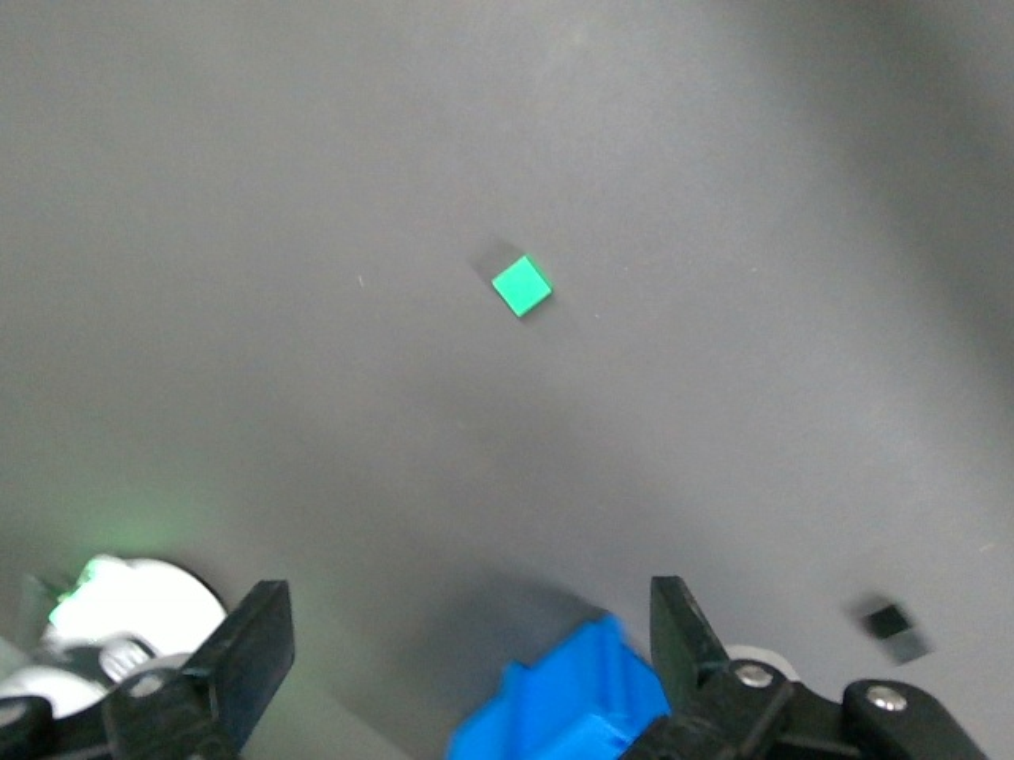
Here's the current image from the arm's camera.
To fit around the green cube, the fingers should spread 39 mm.
